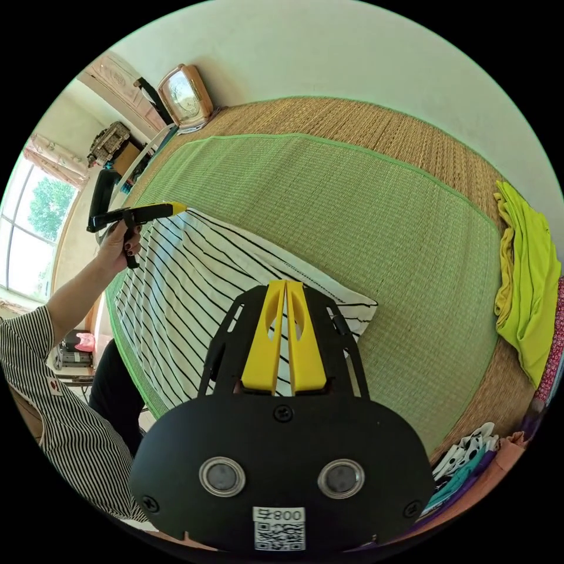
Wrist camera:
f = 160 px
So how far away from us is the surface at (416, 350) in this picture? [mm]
Somewhere near 160 mm.
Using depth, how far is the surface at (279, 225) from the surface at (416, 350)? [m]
0.265 m or so.
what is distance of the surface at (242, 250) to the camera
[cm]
Close to 24.5 cm.
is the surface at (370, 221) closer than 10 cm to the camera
no
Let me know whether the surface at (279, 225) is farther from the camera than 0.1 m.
yes
